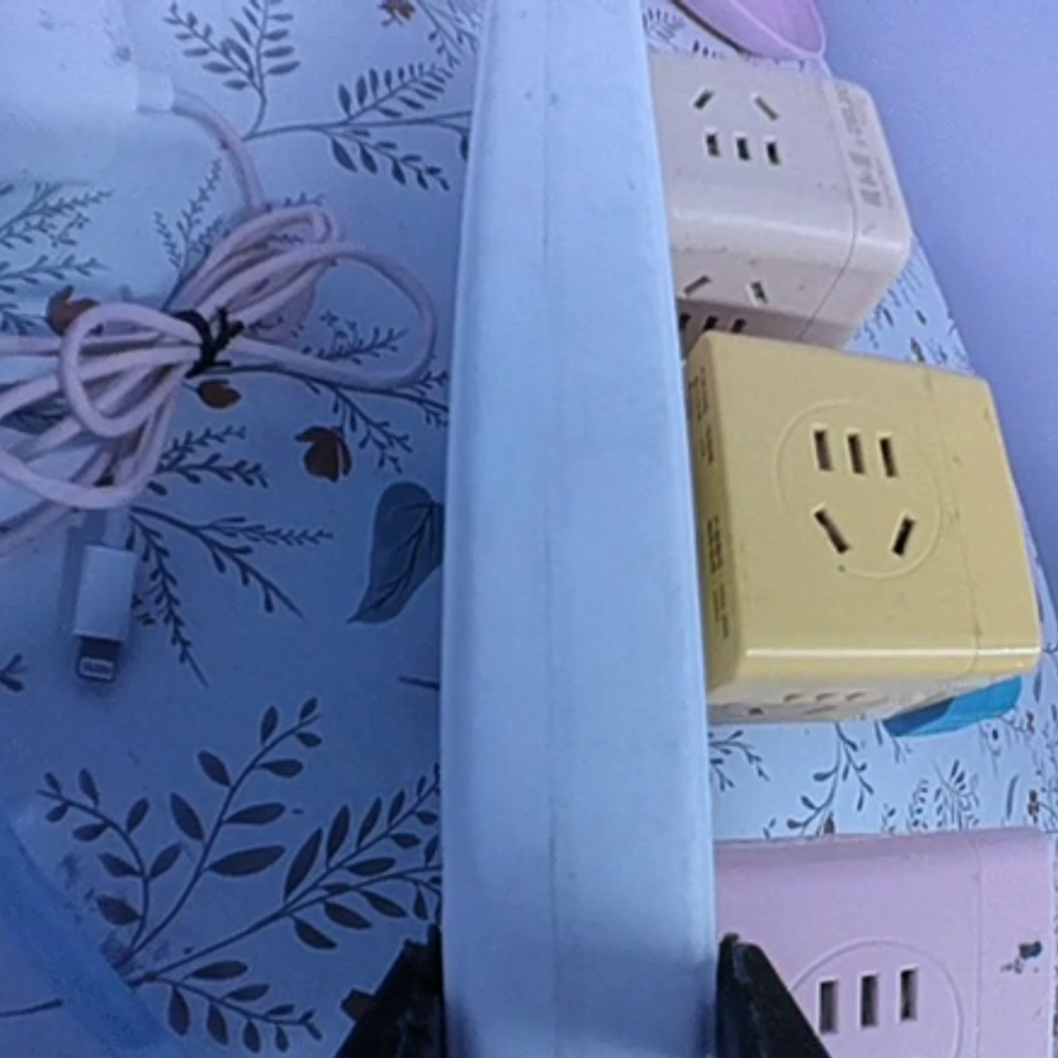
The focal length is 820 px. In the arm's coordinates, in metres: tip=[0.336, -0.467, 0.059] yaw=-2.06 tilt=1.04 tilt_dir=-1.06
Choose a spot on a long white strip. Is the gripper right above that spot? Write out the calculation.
Long white strip: at (580, 952)
Spot straight below the gripper: (584, 985)
Offset right in the image ≈ -0.013 m
Offset up in the image ≈ 0.005 m
Image right, in the arm's axes = (cos(yaw), sin(yaw)) = (cos(-2.06), sin(-2.06)) = (-0.470, -0.883)
Image up, in the arm's axes = (-sin(yaw), cos(yaw)) = (0.883, -0.470)
Move = offset right × image right + offset up × image up = -0.013 × (-0.470, -0.883) + 0.005 × (0.883, -0.470) = (0.011, 0.009) m
New position = tip + move = (0.336, -0.467) + (0.011, 0.009) = (0.347, -0.458) m
Length of the move = √(0.011² + 0.009²) = 0.014 m
Lined up (within 0.02 m)? 0.014 < 0.02, so yes
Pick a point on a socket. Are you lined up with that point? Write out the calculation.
Socket: at (791, 228)
Spot straight below the gripper: (584, 985)
Offset right in the image ≈ 0.034 m
Offset up in the image ≈ 0.128 m
Image right, in the arm's axes = (cos(yaw), sin(yaw)) = (cos(-2.06), sin(-2.06)) = (-0.470, -0.883)
Image up, in the arm's axes = (-sin(yaw), cos(yaw)) = (0.883, -0.470)
Move = offset right × image right + offset up × image up = 0.034 × (-0.470, -0.883) + 0.128 × (0.883, -0.470) = (0.097, -0.090) m
New position = tip + move = (0.336, -0.467) + (0.097, -0.090) = (0.433, -0.557) m
Length of the move = √(0.097² + (-0.090)²) = 0.132 m
Lined up (within 0.02 m)? 0.132 ≥ 0.02, so no
